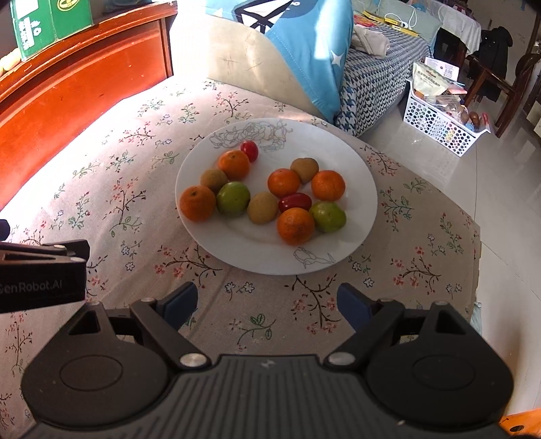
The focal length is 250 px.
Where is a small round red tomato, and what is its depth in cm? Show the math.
Pixel: (296, 200)
Endpoints: (278, 203), (311, 200)
Apparent size = sqrt((311 - 278)^2 + (203 - 200)^2) = 33 px
Physical size: about 3.0 cm
Depth = focal length * physical size / apparent size = 250 * 3.0 / 33 = 22.7 cm
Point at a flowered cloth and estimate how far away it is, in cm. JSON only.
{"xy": [108, 191], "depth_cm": 25.3}
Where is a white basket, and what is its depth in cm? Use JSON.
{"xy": [425, 118], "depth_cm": 89.2}
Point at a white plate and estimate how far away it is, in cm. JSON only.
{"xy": [252, 247], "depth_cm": 21.3}
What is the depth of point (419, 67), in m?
0.749
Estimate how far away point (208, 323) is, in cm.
18.5
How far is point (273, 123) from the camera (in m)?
0.298
